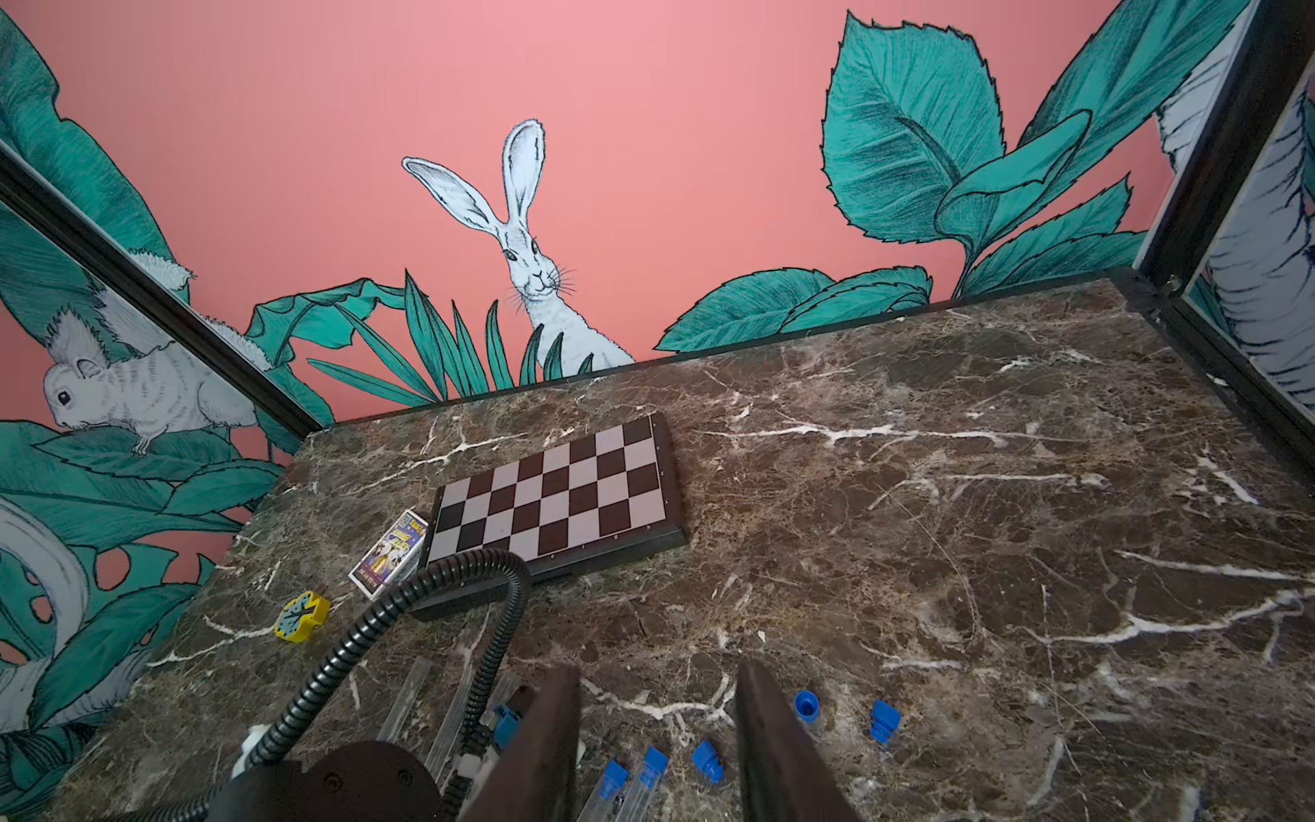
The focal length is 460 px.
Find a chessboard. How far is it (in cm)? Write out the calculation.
Pixel: (577, 506)
Edge pixels: (422, 548), (676, 478)
Size in the image = √((676 - 422)² + (548 - 478)²) = 263 px
Physical size ≈ 28.1 cm
Distance from the camera = focal length × physical size / size in the image = 460 × 28.1 / 263 = 49.1 cm
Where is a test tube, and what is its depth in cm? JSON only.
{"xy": [655, 760], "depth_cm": 31.9}
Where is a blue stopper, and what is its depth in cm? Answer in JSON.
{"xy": [705, 755], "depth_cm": 31.1}
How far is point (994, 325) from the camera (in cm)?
47.8
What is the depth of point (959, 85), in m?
0.41
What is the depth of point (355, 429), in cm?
74.2
